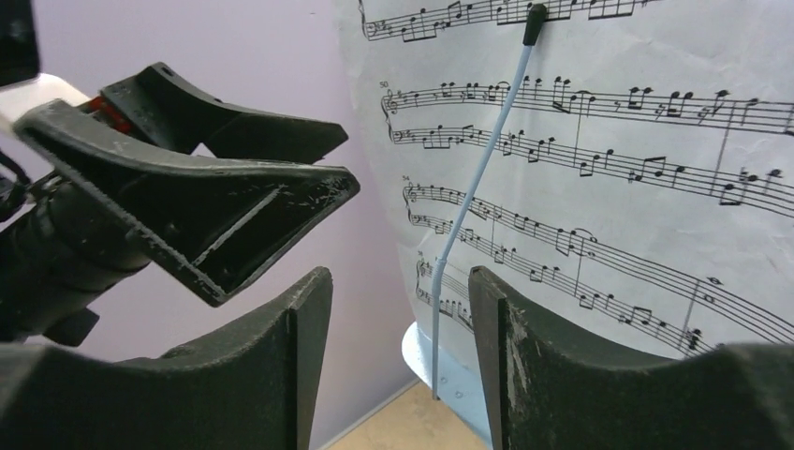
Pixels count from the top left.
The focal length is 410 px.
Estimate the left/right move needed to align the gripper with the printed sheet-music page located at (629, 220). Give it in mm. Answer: right 76
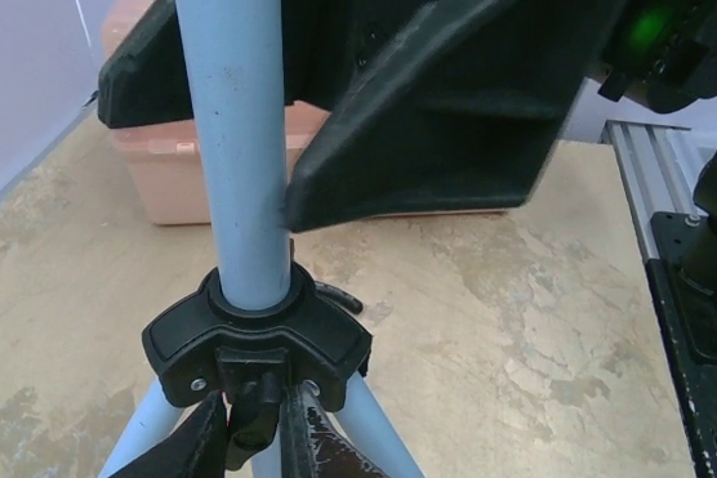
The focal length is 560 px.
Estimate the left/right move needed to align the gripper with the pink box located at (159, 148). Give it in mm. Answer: left 112
